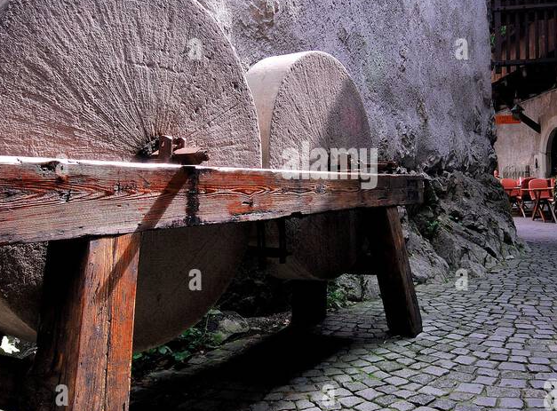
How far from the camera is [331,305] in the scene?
4.00m

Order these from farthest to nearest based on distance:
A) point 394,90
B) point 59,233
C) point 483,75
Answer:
point 483,75 > point 394,90 > point 59,233

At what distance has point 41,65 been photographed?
147cm

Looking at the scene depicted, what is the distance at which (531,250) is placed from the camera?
22.0 ft

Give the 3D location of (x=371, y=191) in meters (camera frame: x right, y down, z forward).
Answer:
(0.48, -0.07, 2.67)

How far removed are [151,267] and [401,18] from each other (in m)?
4.57

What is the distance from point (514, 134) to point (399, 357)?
18351 mm

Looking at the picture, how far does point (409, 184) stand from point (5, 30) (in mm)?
2192

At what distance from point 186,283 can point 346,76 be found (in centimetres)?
161

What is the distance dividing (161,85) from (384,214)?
167 cm

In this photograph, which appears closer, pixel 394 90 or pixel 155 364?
pixel 155 364

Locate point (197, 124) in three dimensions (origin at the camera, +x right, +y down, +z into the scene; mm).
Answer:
(-278, -286, 1914)

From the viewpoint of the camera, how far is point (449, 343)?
295 cm

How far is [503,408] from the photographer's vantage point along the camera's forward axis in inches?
80.3

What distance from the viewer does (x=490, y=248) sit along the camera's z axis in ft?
19.0

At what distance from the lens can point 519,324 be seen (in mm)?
3260

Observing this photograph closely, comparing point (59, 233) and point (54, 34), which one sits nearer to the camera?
point (59, 233)

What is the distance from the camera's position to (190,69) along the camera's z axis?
189 cm

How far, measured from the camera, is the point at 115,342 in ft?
4.39

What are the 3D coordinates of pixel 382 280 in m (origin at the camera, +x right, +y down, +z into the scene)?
(0.63, 0.45, 3.12)

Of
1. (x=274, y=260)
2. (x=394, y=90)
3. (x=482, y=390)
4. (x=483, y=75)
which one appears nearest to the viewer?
(x=482, y=390)

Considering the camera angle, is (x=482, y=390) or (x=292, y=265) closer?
(x=482, y=390)

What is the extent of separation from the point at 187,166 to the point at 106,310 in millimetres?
442
